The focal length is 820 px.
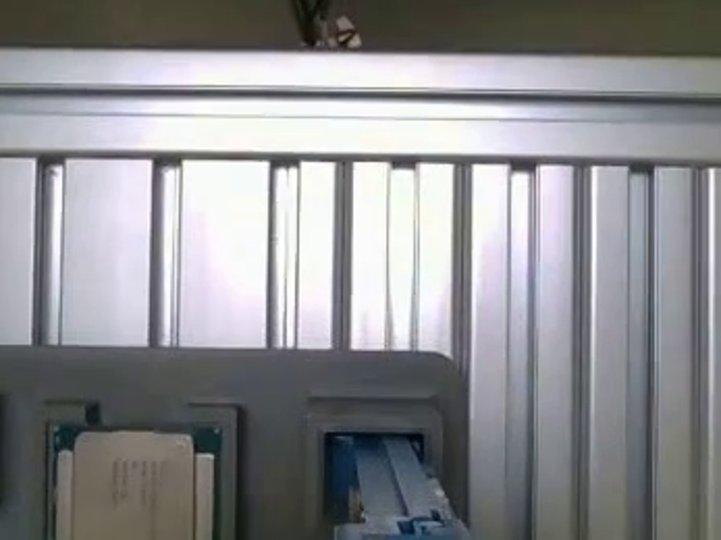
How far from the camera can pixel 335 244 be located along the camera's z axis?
273 millimetres

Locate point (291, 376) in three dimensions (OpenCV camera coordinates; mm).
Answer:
(-22, 34, 262)

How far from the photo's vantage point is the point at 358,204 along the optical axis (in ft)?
0.897

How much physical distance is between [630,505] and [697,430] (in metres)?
0.033

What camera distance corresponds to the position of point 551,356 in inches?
10.67

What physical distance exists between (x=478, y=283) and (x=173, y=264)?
102mm

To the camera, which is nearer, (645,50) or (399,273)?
(399,273)

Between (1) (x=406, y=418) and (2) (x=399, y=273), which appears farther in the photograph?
(2) (x=399, y=273)

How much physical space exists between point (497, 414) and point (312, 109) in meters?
0.119

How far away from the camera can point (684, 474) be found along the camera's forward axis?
0.269 metres

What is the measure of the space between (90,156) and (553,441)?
181 millimetres

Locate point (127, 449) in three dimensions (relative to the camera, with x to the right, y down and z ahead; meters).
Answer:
(-0.070, 0.054, 0.247)

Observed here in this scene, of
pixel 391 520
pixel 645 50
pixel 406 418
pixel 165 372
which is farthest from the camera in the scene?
pixel 645 50

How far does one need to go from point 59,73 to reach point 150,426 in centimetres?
12.1

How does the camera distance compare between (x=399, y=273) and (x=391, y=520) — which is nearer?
(x=391, y=520)

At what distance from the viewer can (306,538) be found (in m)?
0.259

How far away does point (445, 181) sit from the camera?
0.274 meters

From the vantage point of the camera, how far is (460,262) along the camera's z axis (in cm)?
27.2

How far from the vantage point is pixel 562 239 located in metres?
0.273

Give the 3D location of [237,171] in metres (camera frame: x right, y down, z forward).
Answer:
(-0.041, -0.033, 0.274)

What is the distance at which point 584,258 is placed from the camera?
0.895 feet

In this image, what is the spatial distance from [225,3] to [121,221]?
2.963 ft

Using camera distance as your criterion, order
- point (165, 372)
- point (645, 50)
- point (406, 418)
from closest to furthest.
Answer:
point (406, 418), point (165, 372), point (645, 50)
